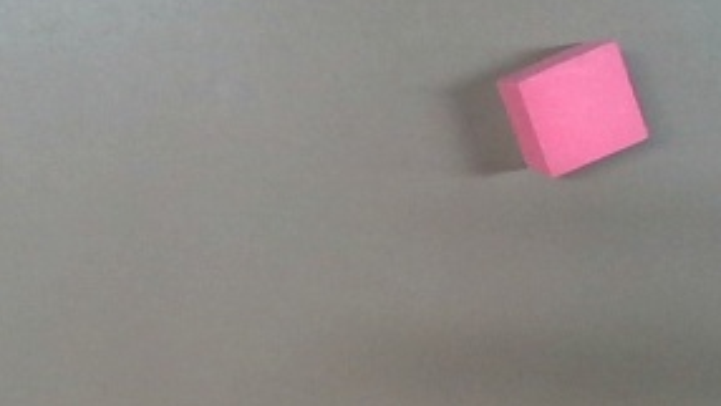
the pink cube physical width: 68mm
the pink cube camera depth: 558mm
